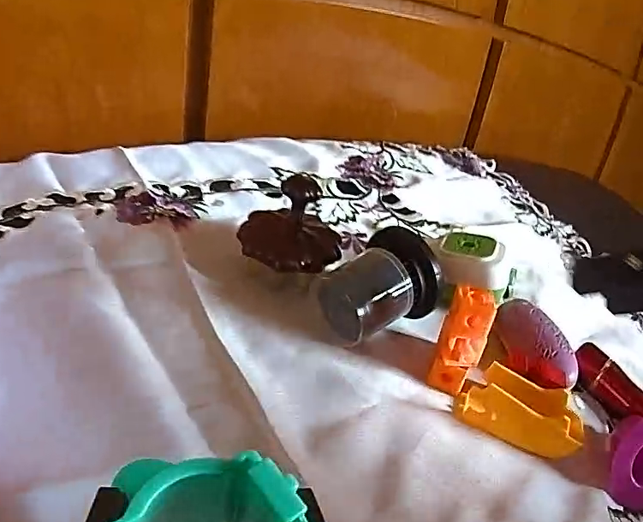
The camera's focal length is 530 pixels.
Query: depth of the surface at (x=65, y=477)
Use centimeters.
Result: 18.2 cm
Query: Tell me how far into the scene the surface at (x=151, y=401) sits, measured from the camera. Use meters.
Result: 0.228 m
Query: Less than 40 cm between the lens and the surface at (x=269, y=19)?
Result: no
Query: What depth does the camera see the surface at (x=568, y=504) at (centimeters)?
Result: 23.4 cm
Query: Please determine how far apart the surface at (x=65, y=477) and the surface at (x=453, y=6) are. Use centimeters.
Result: 63.6 cm
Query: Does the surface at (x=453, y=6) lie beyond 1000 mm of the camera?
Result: no
